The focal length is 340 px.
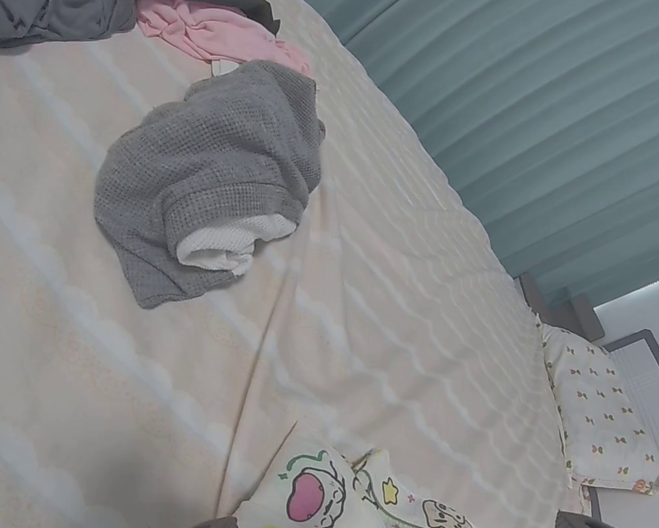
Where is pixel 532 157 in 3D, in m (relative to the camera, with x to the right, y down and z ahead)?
(0.811, -0.485, 1.263)

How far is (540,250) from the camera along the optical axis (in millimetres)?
1452

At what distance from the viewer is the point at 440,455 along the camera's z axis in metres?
0.309

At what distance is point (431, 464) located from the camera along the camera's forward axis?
290 millimetres

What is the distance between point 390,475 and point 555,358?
3.519ft

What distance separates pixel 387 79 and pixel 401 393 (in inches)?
51.95

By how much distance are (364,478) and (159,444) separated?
0.142 meters

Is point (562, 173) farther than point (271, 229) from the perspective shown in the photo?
Yes

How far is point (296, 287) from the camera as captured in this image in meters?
0.300

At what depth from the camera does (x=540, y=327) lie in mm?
1148

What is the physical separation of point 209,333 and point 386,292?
24.3cm

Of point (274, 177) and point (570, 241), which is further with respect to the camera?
point (570, 241)

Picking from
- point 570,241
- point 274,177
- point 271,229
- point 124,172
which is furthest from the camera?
point 570,241

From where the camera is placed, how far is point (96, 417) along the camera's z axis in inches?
5.75

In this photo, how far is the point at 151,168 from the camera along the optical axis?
197 millimetres

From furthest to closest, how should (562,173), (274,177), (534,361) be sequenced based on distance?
(562,173) → (534,361) → (274,177)

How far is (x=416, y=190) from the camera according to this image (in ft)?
2.534

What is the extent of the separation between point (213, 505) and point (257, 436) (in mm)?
51

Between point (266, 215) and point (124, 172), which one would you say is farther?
point (266, 215)

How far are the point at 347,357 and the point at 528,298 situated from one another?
1463mm

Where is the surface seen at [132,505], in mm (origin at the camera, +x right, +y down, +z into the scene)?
(-103, 109, 129)

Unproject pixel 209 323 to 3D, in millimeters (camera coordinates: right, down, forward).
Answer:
(-82, 37, 227)

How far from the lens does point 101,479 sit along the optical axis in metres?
0.129
